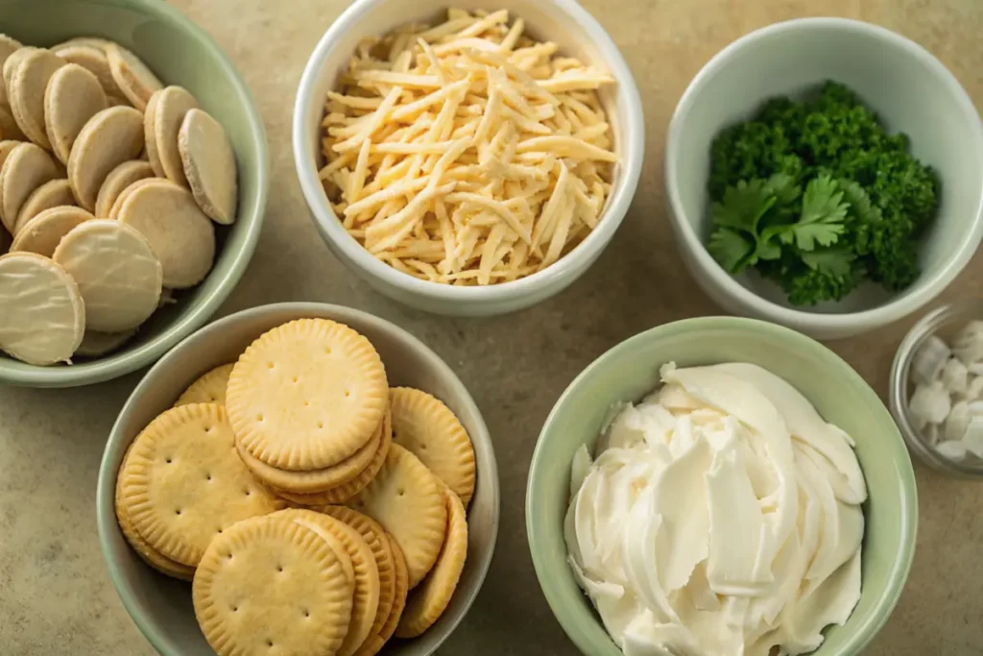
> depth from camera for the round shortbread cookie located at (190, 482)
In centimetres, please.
About 41.8 cm.
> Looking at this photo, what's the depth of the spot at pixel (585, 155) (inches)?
About 17.6 in.
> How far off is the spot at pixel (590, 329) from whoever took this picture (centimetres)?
About 48.3 cm.
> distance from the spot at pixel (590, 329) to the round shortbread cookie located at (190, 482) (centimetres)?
About 14.4 cm.
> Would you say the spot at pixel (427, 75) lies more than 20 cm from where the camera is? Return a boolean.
True
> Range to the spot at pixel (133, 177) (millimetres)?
About 442 mm.
